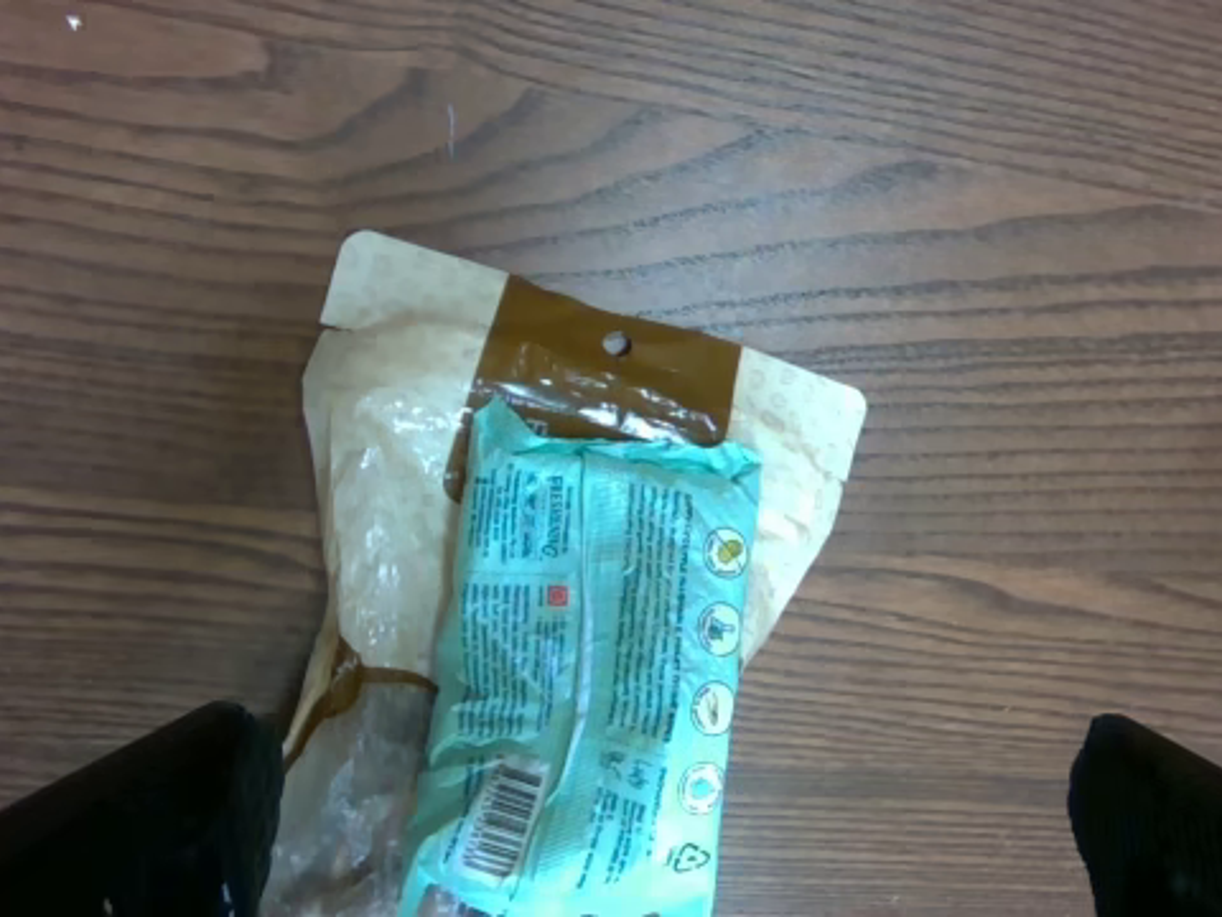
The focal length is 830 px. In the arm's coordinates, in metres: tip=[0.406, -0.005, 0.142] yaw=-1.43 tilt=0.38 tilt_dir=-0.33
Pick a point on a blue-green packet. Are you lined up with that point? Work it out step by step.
Blue-green packet: pixel (589, 640)
Spot straight below the gripper: (582, 546)
Gap right in the image ≈ 0.001 m
Gap up in the image ≈ -0.023 m
Image right, in the arm's axes = (cos(yaw), sin(yaw)) = (cos(-1.43), sin(-1.43)) = (0.140, -0.990)
Image up, in the arm's axes = (-sin(yaw), cos(yaw)) = (0.990, 0.140)
Move = gap right * image right + gap up * image up = 0.001 * (0.140, -0.990) + (-0.023) * (0.990, 0.140) = (-0.023, -0.004) m
Goal = tip + move = (0.406, -0.005) + (-0.023, -0.004) = (0.383, -0.009) m
Length of the move = sqrt((-0.023)^2 + (-0.004)^2) = 0.023 m
Lined up (within 0.02 m)? 0.023 >= 0.02, so no
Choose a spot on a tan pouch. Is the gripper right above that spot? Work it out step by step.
Tan pouch: pixel (395, 485)
Spot straight below the gripper: (582, 546)
Gap right in the image ≈ -0.046 m
Gap up in the image ≈ 0.013 m
Image right, in the arm's axes = (cos(yaw), sin(yaw)) = (cos(-1.43), sin(-1.43)) = (0.140, -0.990)
Image up, in the arm's axes = (-sin(yaw), cos(yaw)) = (0.990, 0.140)
Move = gap right * image right + gap up * image up = -0.046 * (0.140, -0.990) + 0.013 * (0.990, 0.140) = (0.006, 0.047) m
Goal = tip + move = (0.406, -0.005) + (0.006, 0.047) = (0.412, 0.042) m
Length of the move = sqrt(0.006^2 + 0.047^2) = 0.047 m
Lined up (within 0.02 m)? 0.047 >= 0.02, so no
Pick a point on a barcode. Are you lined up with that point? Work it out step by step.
Barcode: pixel (512, 816)
Spot straight below the gripper: (582, 546)
Gap right in the image ≈ -0.018 m
Gap up in the image ≈ -0.063 m
Image right, in the arm's axes = (cos(yaw), sin(yaw)) = (cos(-1.43), sin(-1.43)) = (0.140, -0.990)
Image up, in the arm's axes = (-sin(yaw), cos(yaw)) = (0.990, 0.140)
Move = gap right * image right + gap up * image up = -0.018 * (0.140, -0.990) + (-0.063) * (0.990, 0.140) = (-0.065, 0.009) m
Goal = tip + move = (0.406, -0.005) + (-0.065, 0.009) = (0.341, 0.004) m
Length of the move = sqrt((-0.065)^2 + 0.009^2) = 0.066 m
Lined up (within 0.02 m)? 0.066 >= 0.02, so no
